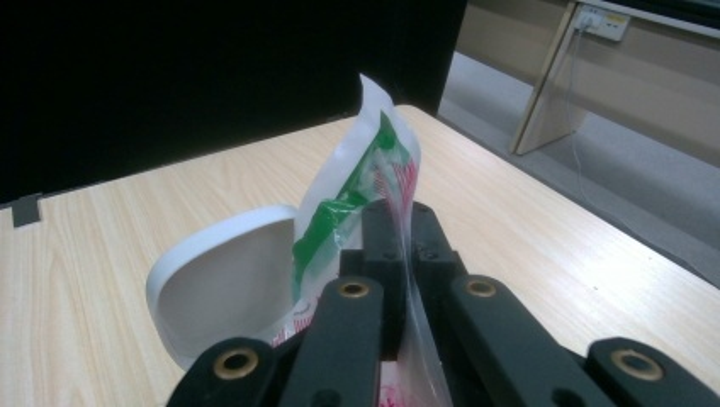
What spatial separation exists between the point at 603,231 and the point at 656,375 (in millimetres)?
454

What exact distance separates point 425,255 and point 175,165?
0.445 m

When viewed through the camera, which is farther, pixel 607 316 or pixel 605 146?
pixel 605 146

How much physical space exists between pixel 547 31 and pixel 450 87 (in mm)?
900

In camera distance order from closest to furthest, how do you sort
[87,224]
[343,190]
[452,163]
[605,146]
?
[343,190]
[87,224]
[452,163]
[605,146]

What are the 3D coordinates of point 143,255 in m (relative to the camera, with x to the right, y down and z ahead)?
(-0.202, 0.049, 0.344)

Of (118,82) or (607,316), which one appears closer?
(607,316)

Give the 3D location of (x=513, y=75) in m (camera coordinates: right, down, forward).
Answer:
(0.696, -0.579, 1.661)

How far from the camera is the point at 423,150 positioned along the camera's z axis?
53.1 cm

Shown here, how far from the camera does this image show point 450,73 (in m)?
2.488

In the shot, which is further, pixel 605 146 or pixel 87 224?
pixel 605 146

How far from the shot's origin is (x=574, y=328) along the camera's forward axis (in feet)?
1.076

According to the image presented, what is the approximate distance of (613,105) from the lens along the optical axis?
1.411 metres

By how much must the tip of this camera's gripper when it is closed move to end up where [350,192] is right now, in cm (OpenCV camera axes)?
(-1.2, -1.0, 1.2)

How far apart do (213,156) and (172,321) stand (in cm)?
36.9

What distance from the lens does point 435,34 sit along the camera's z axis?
1.242m

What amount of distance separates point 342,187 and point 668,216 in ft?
6.341

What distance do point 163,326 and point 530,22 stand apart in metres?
1.772

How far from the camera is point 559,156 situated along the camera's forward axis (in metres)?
1.829

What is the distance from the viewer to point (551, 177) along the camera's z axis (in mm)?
1689

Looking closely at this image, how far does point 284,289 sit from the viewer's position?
0.584 feet

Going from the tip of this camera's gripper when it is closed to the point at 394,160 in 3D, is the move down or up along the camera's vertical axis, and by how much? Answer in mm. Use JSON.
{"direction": "up", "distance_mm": 20}

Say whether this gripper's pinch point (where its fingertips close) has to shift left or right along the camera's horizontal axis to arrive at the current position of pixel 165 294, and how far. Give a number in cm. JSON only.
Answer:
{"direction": "left", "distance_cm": 7.7}

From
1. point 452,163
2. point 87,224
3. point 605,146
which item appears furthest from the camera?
point 605,146

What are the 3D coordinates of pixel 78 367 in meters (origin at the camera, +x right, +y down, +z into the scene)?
(-0.202, 0.118, 0.264)

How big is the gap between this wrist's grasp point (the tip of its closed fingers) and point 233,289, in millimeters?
80

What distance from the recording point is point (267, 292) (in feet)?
0.562
